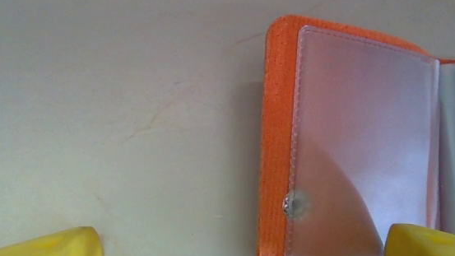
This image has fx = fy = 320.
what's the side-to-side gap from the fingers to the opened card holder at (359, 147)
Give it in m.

Right by 0.04 m

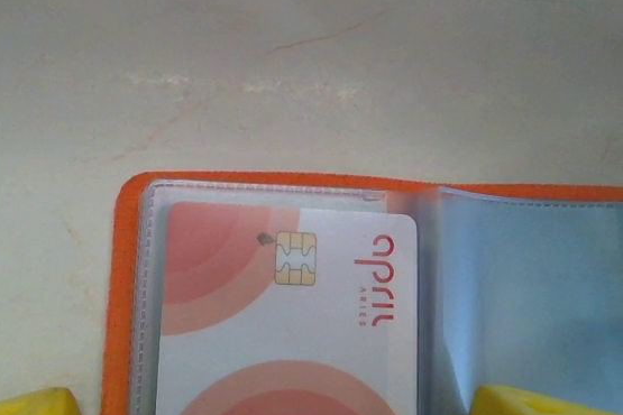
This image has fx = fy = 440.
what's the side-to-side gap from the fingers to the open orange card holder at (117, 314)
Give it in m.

Left by 0.03 m

